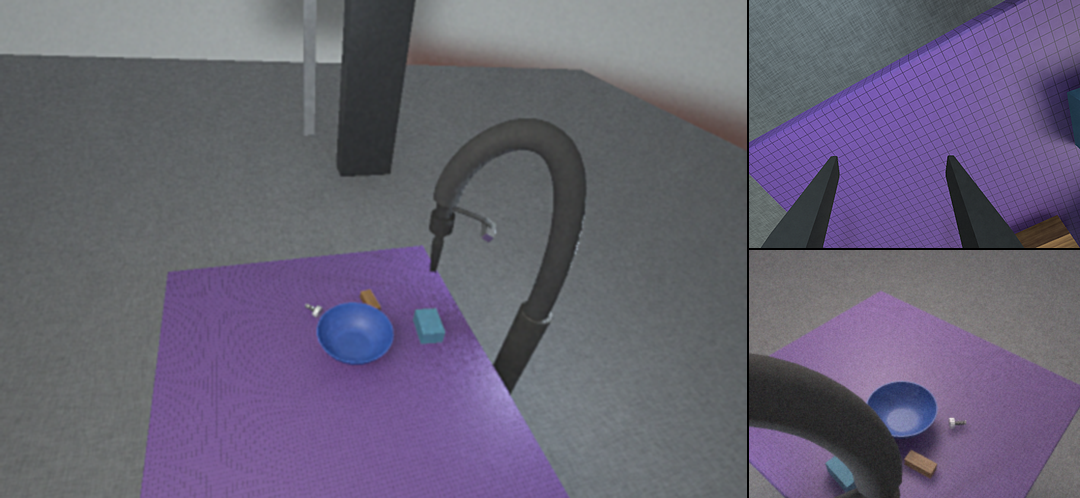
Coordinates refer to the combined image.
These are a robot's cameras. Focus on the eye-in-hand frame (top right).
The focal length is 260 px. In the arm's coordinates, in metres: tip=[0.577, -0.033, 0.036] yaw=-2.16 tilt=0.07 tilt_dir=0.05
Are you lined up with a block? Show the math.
Block: pixel (1047, 235)
Where the gripper would land: (895, 119)
Offset right in the picture ≈ 0.161 m
Offset up in the picture ≈ -0.126 m
Picture right, in the arm's axes = (cos(yaw), sin(yaw)) = (cos(-2.16), sin(-2.16)) = (-0.556, -0.831)
Picture up, in the arm's axes = (-sin(yaw), cos(yaw)) = (0.831, -0.556)
Move = offset right × picture right + offset up × picture up = 0.161 × (-0.556, -0.831) + (-0.126) × (0.831, -0.556) = (-0.194, -0.064) m
New position = tip + move = (0.577, -0.033) + (-0.194, -0.064) = (0.383, -0.097) m
Distance to move = √((-0.194)² + (-0.064)²) = 0.204 m
Lined up (within 0.02 m)? 0.204 ≥ 0.02, so no
